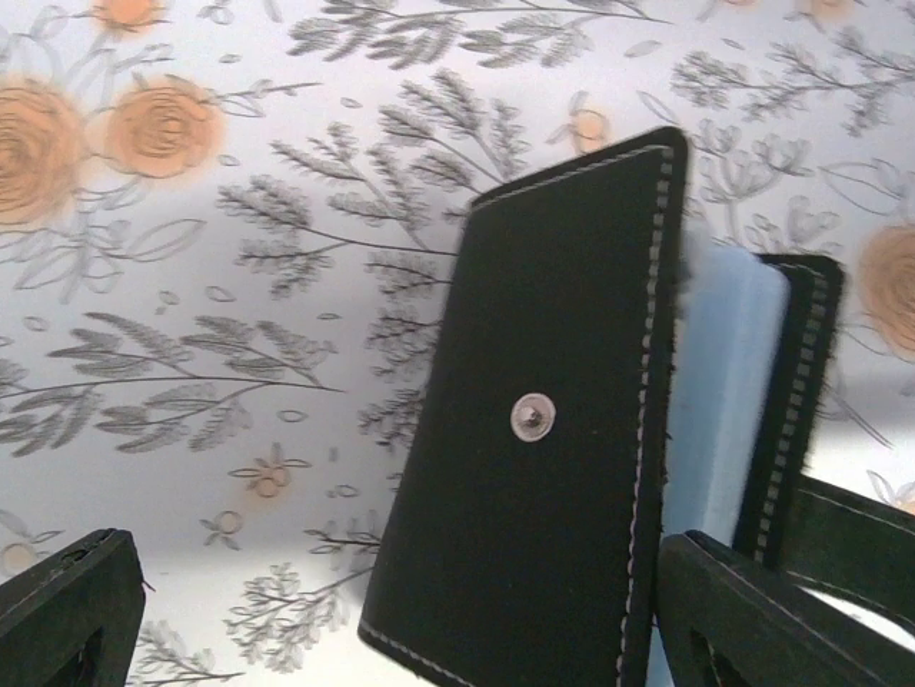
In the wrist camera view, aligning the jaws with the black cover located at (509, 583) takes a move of 19 millimeters right and 12 millimeters down.
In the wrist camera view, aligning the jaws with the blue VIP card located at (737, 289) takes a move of 64 millimeters right and 31 millimeters up.
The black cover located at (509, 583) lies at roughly 108 millimeters from the camera.
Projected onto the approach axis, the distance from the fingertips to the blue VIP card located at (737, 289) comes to 40 millimeters.
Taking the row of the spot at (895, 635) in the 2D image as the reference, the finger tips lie above it.
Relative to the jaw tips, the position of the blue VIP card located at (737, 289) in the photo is higher.
